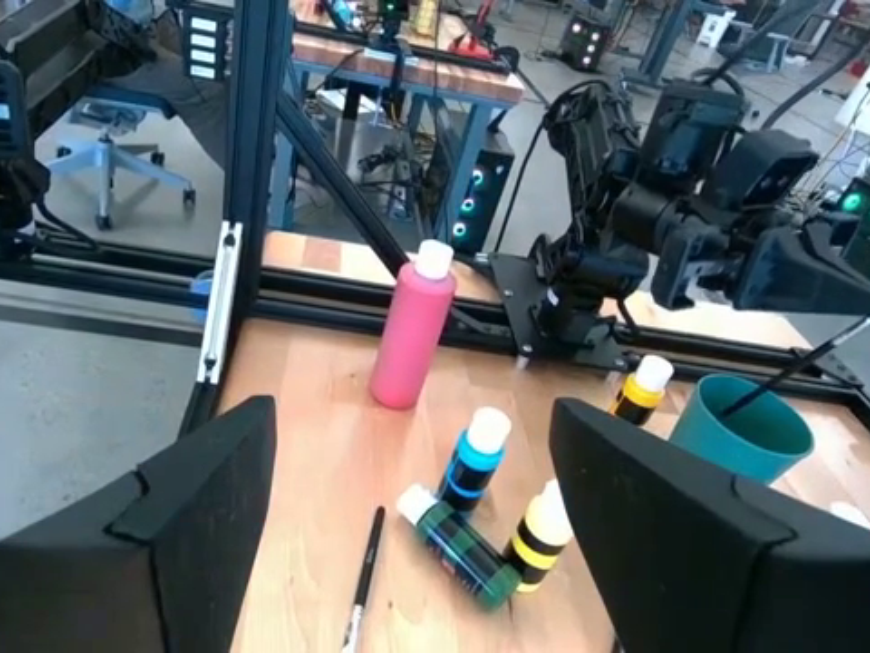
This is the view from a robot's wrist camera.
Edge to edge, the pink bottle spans 4.6 cm.
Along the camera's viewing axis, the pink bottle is 48.0 cm out.
